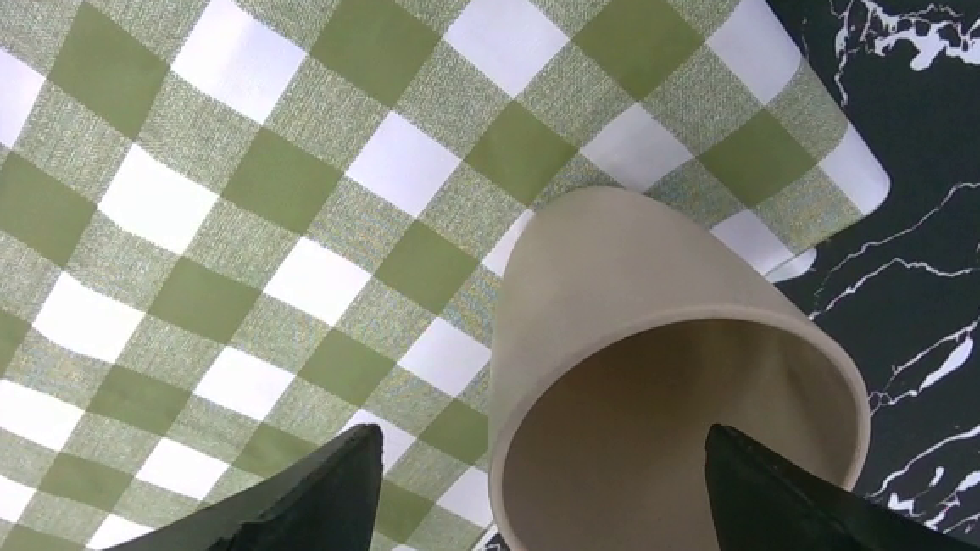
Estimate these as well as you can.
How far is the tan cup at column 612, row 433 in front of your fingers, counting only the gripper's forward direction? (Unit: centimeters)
2.6 cm
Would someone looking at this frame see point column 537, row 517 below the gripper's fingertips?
yes
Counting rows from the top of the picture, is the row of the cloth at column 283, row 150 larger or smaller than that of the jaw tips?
smaller
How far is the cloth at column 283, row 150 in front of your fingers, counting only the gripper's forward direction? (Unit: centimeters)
8.3 cm
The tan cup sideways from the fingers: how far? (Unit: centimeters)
2.0 cm to the right
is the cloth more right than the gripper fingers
no
